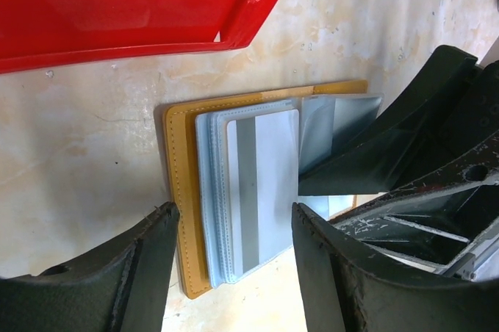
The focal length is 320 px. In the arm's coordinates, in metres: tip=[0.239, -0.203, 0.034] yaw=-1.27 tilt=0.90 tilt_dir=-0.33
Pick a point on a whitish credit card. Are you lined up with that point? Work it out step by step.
Whitish credit card: pixel (262, 186)
Going straight down, the gripper lands at: (220, 205)
Offset right in the picture ≈ 0.027 m
Offset up in the picture ≈ 0.006 m
Picture right, in the arm's axes = (cos(yaw), sin(yaw)) = (cos(-1.27), sin(-1.27)) = (0.296, -0.955)
Picture up, in the arm's axes = (-sin(yaw), cos(yaw)) = (0.955, 0.296)
Move = offset right × picture right + offset up × picture up = 0.027 × (0.296, -0.955) + 0.006 × (0.955, 0.296) = (0.014, -0.024) m
Goal = tip + move = (0.239, -0.203) + (0.014, -0.024) = (0.253, -0.227) m
Distance to move = √(0.014² + (-0.024)²) = 0.028 m
Lined up (within 0.02 m)? 0.028 ≥ 0.02, so no
